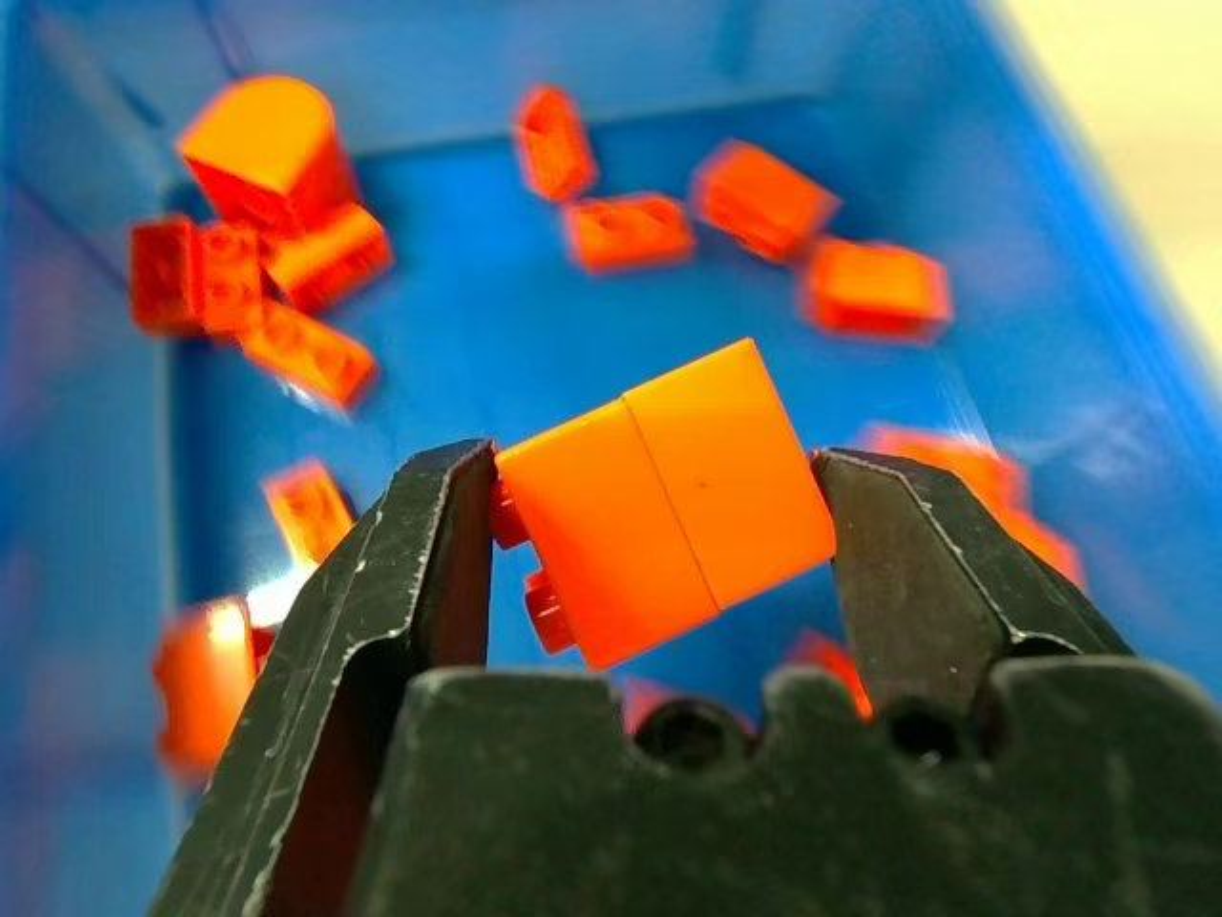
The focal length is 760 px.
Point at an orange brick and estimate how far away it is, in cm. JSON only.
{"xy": [757, 199], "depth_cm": 21.0}
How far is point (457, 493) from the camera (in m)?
0.084
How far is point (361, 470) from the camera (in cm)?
18.4
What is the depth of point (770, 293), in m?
0.214
